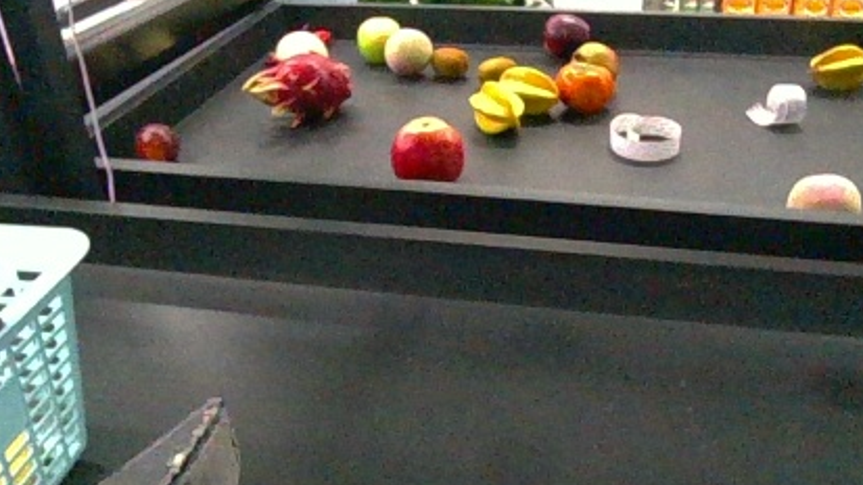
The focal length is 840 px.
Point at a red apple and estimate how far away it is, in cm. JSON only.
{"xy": [429, 145], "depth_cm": 103.2}
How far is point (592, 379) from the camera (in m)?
0.746
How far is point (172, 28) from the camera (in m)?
1.300
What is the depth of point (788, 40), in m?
1.435
